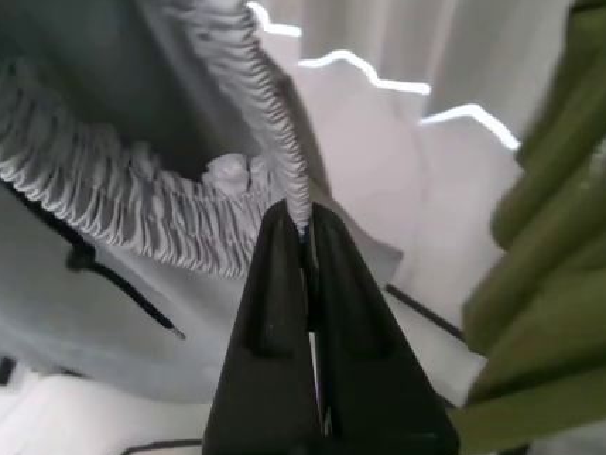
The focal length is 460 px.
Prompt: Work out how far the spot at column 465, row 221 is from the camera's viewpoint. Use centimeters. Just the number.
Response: 117.0

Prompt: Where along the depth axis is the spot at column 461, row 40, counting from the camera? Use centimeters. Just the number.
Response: 109.5

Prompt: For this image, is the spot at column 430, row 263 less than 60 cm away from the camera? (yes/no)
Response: no

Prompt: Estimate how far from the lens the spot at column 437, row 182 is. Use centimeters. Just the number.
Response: 122.7

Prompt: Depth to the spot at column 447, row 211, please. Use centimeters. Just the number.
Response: 118.5

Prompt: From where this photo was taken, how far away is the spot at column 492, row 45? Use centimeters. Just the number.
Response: 108.9

